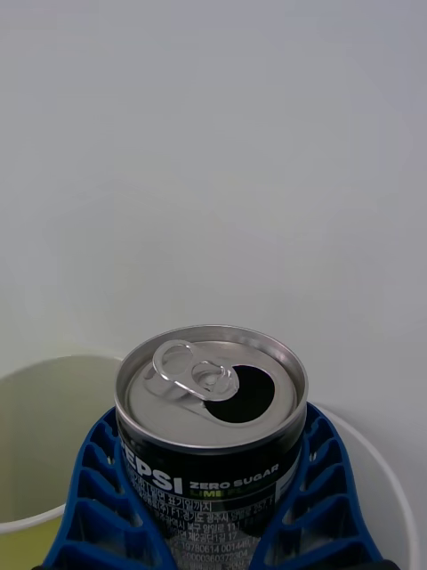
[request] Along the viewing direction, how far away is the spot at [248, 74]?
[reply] About 0.238 meters.
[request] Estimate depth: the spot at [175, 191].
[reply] About 0.292 meters.
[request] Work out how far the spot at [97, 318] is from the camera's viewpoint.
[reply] About 0.388 meters.
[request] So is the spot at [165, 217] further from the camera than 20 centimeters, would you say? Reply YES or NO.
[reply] YES.
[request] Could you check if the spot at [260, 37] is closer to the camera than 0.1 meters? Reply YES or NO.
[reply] NO.
